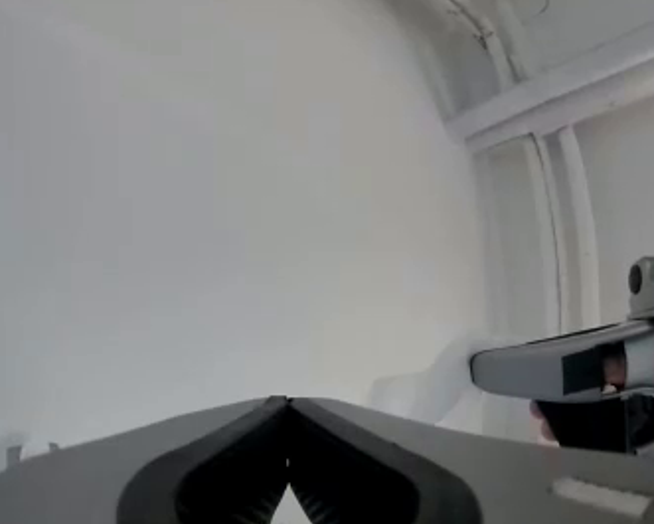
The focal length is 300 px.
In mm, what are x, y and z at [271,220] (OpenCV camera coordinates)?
(-146, -112, 781)

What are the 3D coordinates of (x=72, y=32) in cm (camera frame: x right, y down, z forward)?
(-63.6, -60.7, 48.3)

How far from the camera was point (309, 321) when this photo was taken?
0.818m

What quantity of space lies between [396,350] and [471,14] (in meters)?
1.756

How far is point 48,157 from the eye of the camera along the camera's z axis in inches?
18.18

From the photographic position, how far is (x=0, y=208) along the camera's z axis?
396 mm

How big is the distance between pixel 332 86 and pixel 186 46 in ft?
1.695

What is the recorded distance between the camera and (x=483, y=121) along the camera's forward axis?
1.325 meters

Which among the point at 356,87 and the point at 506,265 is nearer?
the point at 356,87

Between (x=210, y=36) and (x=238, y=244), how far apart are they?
64.8 centimetres

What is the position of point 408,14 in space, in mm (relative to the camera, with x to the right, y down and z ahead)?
(519, -1425, 1446)

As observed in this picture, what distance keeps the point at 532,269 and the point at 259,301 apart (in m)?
1.458

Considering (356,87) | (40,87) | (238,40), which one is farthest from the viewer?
(356,87)

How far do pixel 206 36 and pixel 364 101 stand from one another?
0.613 meters

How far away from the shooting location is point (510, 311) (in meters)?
1.546

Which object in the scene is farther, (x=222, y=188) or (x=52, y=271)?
(x=222, y=188)

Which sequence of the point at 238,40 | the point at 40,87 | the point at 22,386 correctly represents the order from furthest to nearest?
the point at 238,40
the point at 40,87
the point at 22,386

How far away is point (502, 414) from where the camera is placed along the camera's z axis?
145.1cm

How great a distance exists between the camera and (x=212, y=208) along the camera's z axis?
0.686m

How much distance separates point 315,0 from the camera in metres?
1.009

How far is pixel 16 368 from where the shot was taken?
0.392 m

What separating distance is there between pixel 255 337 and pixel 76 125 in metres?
0.675

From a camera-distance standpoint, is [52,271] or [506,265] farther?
[506,265]
